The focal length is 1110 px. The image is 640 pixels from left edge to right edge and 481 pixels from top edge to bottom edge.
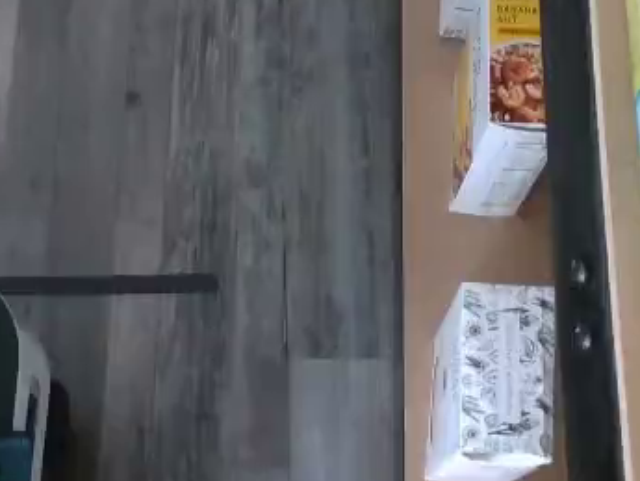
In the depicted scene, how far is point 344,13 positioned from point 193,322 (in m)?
0.297

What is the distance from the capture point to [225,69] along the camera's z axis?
948 millimetres

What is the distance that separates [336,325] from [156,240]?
16.2cm

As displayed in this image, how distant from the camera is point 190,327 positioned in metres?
0.884

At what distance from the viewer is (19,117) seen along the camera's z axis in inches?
36.89

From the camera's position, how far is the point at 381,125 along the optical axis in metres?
0.932

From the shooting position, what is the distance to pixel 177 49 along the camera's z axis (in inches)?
37.54

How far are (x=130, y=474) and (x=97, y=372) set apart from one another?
83 mm

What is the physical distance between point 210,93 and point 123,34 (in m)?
0.096

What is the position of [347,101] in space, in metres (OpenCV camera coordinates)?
(0.024, -0.117, 0.939)

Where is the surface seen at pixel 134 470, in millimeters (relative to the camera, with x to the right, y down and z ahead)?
(-141, 174, 851)

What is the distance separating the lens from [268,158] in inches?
36.43

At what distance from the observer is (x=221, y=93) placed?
94.2cm

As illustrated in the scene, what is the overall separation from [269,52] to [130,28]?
0.124 metres

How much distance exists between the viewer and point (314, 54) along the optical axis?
951 mm

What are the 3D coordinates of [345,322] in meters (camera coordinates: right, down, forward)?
(0.020, 0.064, 0.885)

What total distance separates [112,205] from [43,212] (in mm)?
57

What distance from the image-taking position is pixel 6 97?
943 mm
